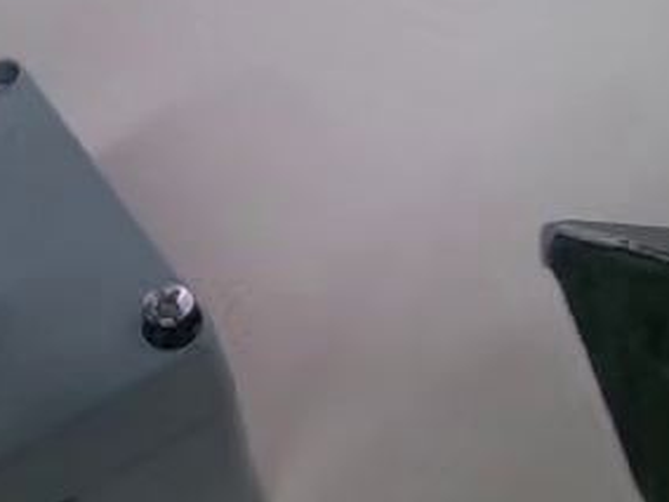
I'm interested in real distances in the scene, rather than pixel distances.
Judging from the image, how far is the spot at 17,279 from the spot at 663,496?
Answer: 0.081 meters
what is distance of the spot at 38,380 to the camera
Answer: 0.110 meters
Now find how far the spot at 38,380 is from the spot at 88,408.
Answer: 0.008 meters
